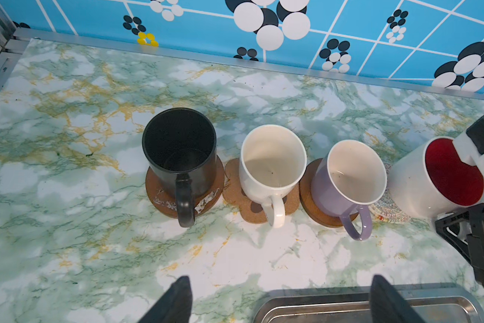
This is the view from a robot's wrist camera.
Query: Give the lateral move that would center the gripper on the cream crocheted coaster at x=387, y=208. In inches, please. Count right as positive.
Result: 7.4
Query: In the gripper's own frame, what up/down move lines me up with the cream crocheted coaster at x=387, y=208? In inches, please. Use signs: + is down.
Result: 7.5
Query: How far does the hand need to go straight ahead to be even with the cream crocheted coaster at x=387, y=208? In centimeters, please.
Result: 27.2
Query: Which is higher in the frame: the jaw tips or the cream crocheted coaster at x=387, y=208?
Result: the cream crocheted coaster at x=387, y=208
